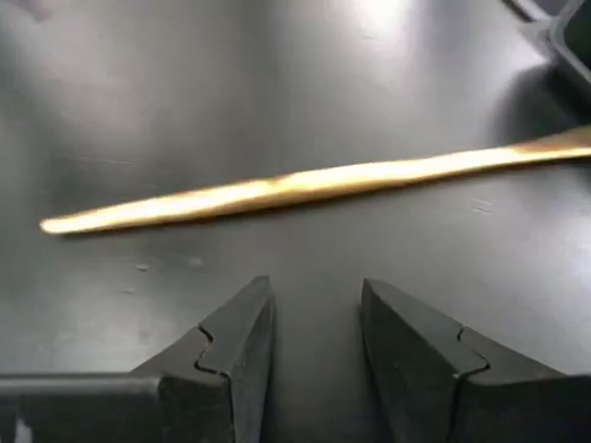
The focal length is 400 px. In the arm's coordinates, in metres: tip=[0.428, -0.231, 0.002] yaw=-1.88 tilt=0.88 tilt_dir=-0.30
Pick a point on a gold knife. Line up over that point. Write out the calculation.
Gold knife: pixel (299, 183)
Where the gripper would land: (315, 294)
Gap right in the picture ≈ -0.004 m
Gap up in the picture ≈ 0.031 m
Picture right, in the arm's axes = (cos(yaw), sin(yaw)) = (cos(-1.88), sin(-1.88)) = (-0.304, -0.953)
Picture up, in the arm's axes = (-sin(yaw), cos(yaw)) = (0.953, -0.304)
Move = gap right × picture right + gap up × picture up = -0.004 × (-0.304, -0.953) + 0.031 × (0.953, -0.304) = (0.031, -0.006) m
Target = tip + move = (0.428, -0.231) + (0.031, -0.006) = (0.459, -0.237) m
Length of the move = √(0.031² + (-0.006)²) = 0.032 m
Lined up already (within 0.02 m)? 0.032 ≥ 0.02, so no
